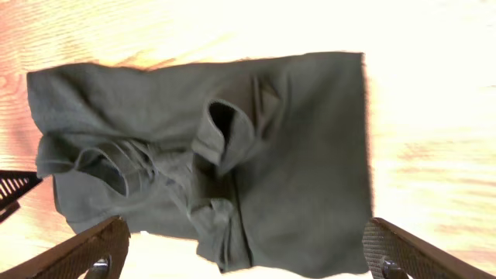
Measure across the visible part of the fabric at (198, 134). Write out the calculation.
Actual span ≈ 20.3 cm
Endpoints: (195, 64), (204, 256)
Span in the image = √((204 − 195)² + (256 − 64)²) = 192 px
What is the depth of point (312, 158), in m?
0.222
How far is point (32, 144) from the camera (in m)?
0.381
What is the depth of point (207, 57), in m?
0.237
